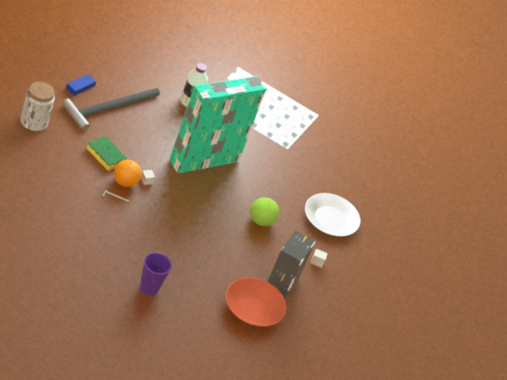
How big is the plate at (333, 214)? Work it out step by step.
True span ≈ 16.1 cm
Edge pixels: (307, 202), (357, 226)
Apparent span = √((357 - 307)² + (226 - 202)²) = 55 px
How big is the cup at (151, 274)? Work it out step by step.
True span ≈ 11.3 cm
Edge pixels: (143, 292), (162, 254)
Apparent span = √((162 - 143)² + (292 - 254)²) = 42 px
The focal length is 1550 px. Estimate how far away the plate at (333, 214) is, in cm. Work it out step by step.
Depth = focal length × true span / apparent span = 1550 × 16.1 / 55 = 453.7 cm
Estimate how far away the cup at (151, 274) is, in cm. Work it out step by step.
Depth = focal length × true span / apparent span = 1550 × 11.3 / 42 = 417.0 cm
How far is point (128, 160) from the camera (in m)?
4.342
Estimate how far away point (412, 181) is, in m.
4.723
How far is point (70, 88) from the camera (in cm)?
456.1
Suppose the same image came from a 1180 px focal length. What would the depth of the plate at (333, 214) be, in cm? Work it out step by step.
Depth = focal length × true span / apparent span = 1180 × 16.1 / 55 = 345.4 cm
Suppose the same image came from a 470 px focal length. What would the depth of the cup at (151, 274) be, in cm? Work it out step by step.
Depth = focal length × true span / apparent span = 470 × 11.3 / 42 = 126.5 cm
